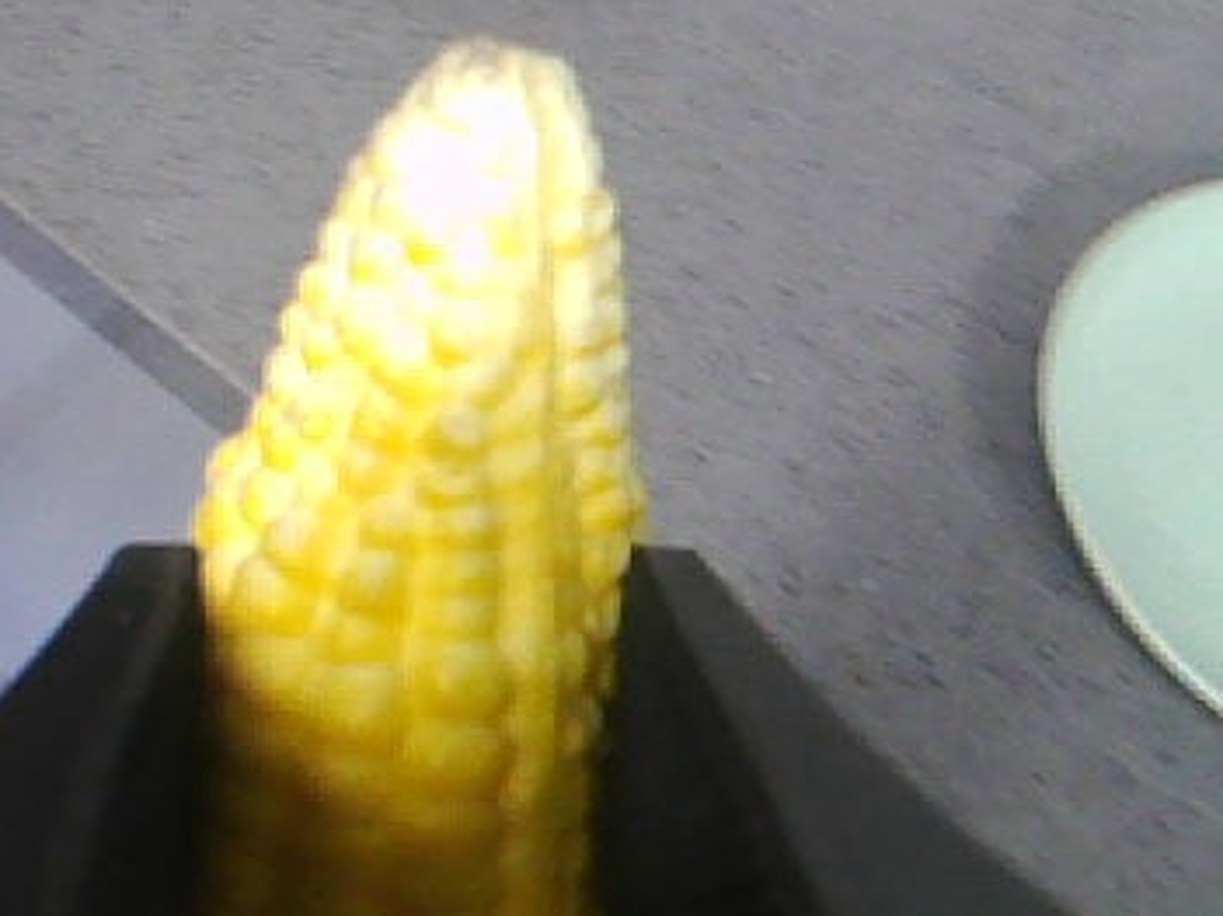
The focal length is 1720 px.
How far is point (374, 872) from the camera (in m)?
0.10
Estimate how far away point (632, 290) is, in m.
0.53
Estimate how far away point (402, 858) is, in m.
0.10
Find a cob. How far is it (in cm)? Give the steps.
Pixel: (419, 517)
Edges: (206, 587), (617, 590)
Size in pixels = √((617 - 206)² + (590 - 587)²) = 411 px
Actual size ≈ 2.6 cm
Distance from the camera = focal length · actual size / size in pixels = 1720 · 2.6 / 411 = 10.9 cm
